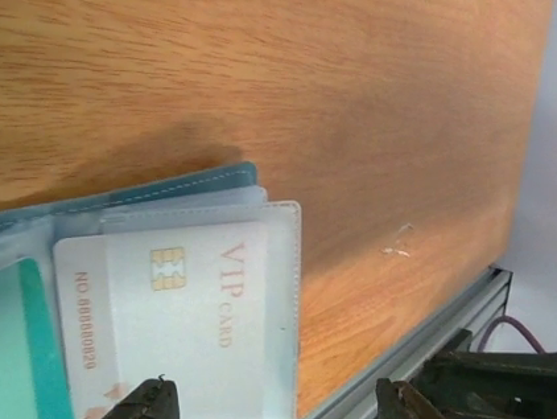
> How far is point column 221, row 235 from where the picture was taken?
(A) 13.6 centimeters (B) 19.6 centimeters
(A)
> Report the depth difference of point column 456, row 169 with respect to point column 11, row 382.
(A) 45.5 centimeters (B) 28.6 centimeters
(B)
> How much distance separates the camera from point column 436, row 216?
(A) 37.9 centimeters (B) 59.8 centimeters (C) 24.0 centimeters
(A)
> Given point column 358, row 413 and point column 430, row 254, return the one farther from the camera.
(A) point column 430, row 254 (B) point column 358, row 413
(A)
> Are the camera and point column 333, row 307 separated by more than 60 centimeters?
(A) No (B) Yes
(A)
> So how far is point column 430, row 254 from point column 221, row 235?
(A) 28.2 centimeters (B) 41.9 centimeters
(A)
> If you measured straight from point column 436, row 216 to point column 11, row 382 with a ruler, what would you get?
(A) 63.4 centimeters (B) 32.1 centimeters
(B)
